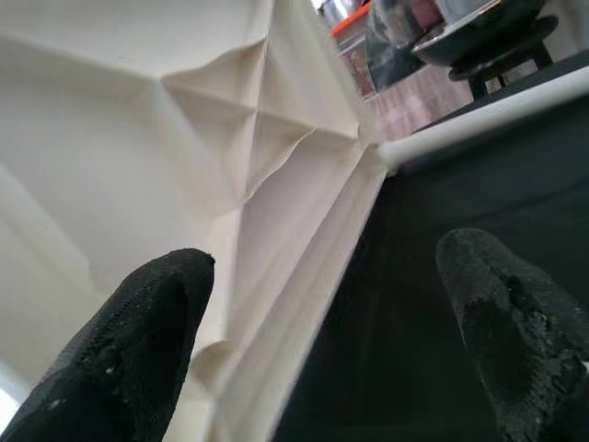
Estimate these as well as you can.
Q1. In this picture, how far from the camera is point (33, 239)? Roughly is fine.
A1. around 18 cm

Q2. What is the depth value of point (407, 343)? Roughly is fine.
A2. around 28 cm

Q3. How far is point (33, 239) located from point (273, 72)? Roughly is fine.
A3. around 26 cm

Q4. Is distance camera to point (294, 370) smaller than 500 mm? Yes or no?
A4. yes

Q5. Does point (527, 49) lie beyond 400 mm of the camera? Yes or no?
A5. yes

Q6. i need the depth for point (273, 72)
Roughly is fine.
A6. around 36 cm

